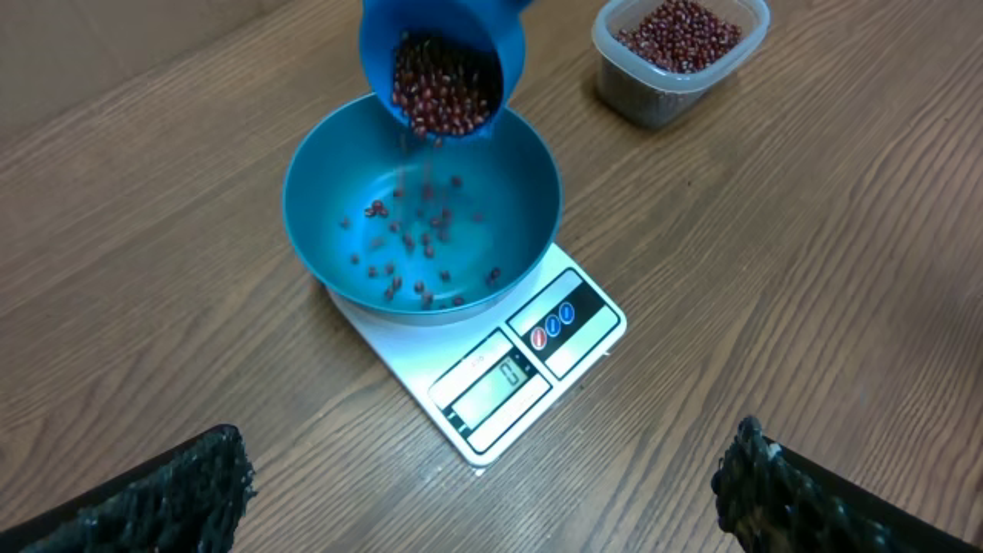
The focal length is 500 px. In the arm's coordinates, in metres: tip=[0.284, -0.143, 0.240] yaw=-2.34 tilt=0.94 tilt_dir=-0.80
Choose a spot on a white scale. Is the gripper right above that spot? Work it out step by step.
White scale: pixel (486, 367)
Spot straight below the gripper: (471, 515)
Error right in the image ≈ 0.006 m
Error up in the image ≈ 0.090 m
Image right, in the arm's axes = (cos(yaw), sin(yaw)) = (cos(-2.34), sin(-2.34)) = (-0.696, -0.718)
Image up, in the arm's axes = (-sin(yaw), cos(yaw)) = (0.718, -0.696)
Move = error right × image right + error up × image up = 0.006 × (-0.696, -0.718) + 0.090 × (0.718, -0.696) = (0.060, -0.067) m
New position = tip + move = (0.284, -0.143) + (0.060, -0.067) = (0.344, -0.210) m
Length of the move = √(0.060² + (-0.067)²) = 0.090 m
Lined up (within 0.02 m)? 0.090 ≥ 0.02, so no
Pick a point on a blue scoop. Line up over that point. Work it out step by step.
Blue scoop: pixel (479, 23)
Spot straight below the gripper: (471, 515)
Error right in the image ≈ -0.006 m
Error up in the image ≈ 0.200 m
Image right, in the arm's axes = (cos(yaw), sin(yaw)) = (cos(-2.34), sin(-2.34)) = (-0.696, -0.718)
Image up, in the arm's axes = (-sin(yaw), cos(yaw)) = (0.718, -0.696)
Move = error right × image right + error up × image up = -0.006 × (-0.696, -0.718) + 0.200 × (0.718, -0.696) = (0.148, -0.135) m
New position = tip + move = (0.284, -0.143) + (0.148, -0.135) = (0.432, -0.278) m
Length of the move = √(0.148² + (-0.135)²) = 0.200 m
Already lined up (within 0.02 m)? 0.200 ≥ 0.02, so no
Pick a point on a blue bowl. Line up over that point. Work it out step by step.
Blue bowl: pixel (486, 178)
Spot straight below the gripper: (471, 515)
Error right in the image ≈ 0.002 m
Error up in the image ≈ 0.225 m
Image right, in the arm's axes = (cos(yaw), sin(yaw)) = (cos(-2.34), sin(-2.34)) = (-0.696, -0.718)
Image up, in the arm's axes = (-sin(yaw), cos(yaw)) = (0.718, -0.696)
Move = error right × image right + error up × image up = 0.002 × (-0.696, -0.718) + 0.225 × (0.718, -0.696) = (0.160, -0.158) m
New position = tip + move = (0.284, -0.143) + (0.160, -0.158) = (0.444, -0.301) m
Length of the move = √(0.160² + (-0.158)²) = 0.225 m
Already lined up (within 0.02 m)? 0.225 ≥ 0.02, so no
